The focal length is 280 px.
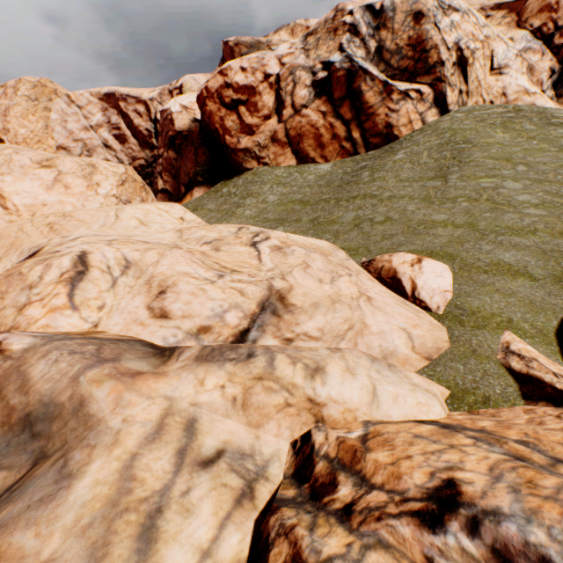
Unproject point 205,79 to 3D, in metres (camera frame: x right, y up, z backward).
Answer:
(-12.43, 32.97, -45.97)

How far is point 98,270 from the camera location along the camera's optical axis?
8453 millimetres

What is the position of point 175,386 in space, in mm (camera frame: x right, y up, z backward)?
(-2117, -2099, -5621)

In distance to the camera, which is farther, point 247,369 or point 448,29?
point 448,29

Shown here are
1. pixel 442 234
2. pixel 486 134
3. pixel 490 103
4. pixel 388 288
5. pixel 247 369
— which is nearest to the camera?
pixel 247 369

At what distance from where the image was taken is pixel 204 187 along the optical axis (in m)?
36.1

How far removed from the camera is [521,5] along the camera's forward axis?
36.6 m

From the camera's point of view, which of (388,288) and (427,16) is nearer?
(388,288)

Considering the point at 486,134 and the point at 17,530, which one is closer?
the point at 17,530

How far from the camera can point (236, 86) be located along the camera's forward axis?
30062mm

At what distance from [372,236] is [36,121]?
211 feet

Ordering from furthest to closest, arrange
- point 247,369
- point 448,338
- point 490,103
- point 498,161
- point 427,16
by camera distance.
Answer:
point 490,103
point 427,16
point 498,161
point 448,338
point 247,369

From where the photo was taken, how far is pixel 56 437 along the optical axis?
4398 mm

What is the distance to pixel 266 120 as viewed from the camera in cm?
3033

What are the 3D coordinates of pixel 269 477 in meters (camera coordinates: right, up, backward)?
(-0.19, -3.09, -4.45)

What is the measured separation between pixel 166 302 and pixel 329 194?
17473 millimetres

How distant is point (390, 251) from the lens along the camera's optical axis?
12.9 meters

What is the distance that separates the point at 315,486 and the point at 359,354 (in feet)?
10.8

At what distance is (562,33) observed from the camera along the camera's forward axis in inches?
1384

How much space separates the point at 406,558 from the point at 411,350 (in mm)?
5651

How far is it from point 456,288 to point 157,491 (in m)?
9.83

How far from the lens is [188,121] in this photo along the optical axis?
3684cm

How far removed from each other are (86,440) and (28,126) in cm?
6736
